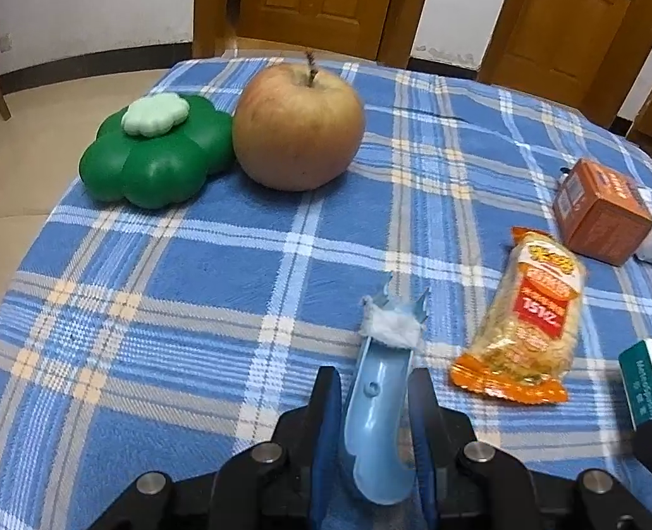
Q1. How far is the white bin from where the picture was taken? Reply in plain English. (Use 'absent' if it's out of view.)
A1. absent

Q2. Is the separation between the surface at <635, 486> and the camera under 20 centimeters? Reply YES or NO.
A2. YES.

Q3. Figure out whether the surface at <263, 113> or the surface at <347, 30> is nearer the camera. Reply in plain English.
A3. The surface at <263, 113>.

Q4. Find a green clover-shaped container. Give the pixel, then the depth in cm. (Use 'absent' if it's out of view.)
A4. <156, 155>, 17.7 centimeters

